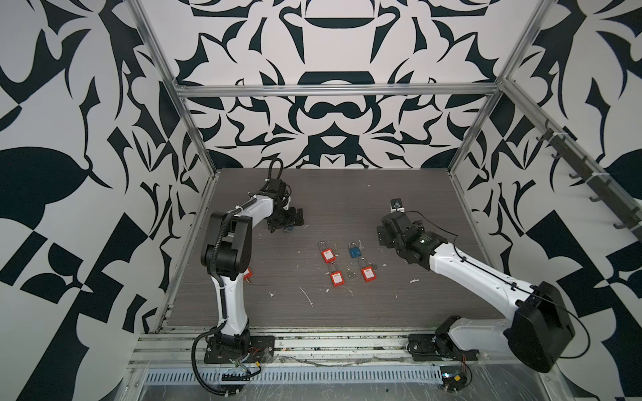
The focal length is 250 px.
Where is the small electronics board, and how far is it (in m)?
(451, 376), 0.722 m
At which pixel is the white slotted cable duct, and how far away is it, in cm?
(395, 373), 71.8 cm
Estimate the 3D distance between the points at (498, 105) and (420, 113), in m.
0.284
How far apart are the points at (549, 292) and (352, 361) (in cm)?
53.3
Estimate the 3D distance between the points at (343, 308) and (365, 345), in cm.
12.3
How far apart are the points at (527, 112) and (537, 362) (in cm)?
72.7
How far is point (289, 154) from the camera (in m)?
1.222
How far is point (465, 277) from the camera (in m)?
0.514
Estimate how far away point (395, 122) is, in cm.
111.2
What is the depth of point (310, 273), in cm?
91.3
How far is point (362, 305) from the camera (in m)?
0.843
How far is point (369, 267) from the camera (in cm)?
91.9
